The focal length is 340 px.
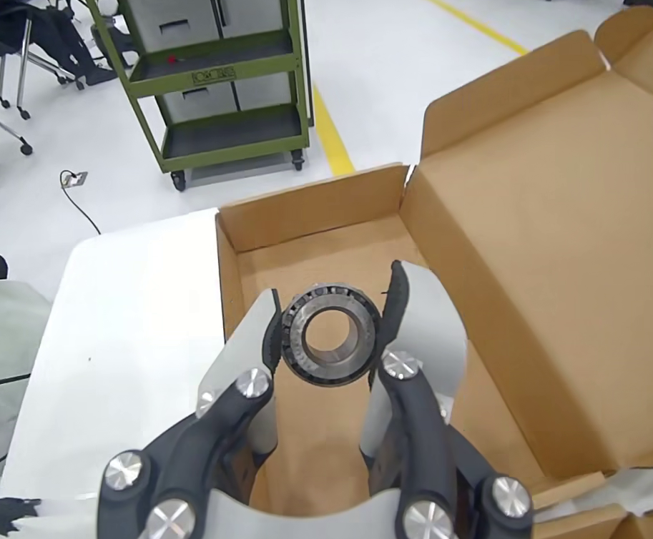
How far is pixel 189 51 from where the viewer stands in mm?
1319

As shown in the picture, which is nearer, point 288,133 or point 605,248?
point 605,248

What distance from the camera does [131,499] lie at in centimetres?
6.1

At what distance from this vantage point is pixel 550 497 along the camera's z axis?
0.17 m

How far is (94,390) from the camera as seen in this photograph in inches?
12.35

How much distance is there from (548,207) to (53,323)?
51.4 centimetres

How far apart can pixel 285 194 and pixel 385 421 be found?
12.02 inches

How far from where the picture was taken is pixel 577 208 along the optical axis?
0.868 ft

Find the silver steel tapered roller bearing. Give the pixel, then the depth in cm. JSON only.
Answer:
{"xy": [330, 359], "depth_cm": 12.1}

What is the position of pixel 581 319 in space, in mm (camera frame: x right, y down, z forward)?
(169, 33, 222)

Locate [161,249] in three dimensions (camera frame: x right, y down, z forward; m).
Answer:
(-0.208, -0.026, 0.426)

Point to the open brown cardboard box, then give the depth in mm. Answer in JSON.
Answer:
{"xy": [313, 206], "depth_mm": 377}

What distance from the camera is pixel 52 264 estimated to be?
3.975 feet

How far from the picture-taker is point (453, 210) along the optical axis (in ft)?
1.02

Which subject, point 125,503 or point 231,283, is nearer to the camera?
point 125,503

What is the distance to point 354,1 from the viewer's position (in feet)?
9.16

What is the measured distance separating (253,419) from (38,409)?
361mm

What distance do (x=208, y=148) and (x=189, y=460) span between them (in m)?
1.51

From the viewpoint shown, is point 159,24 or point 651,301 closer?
point 651,301
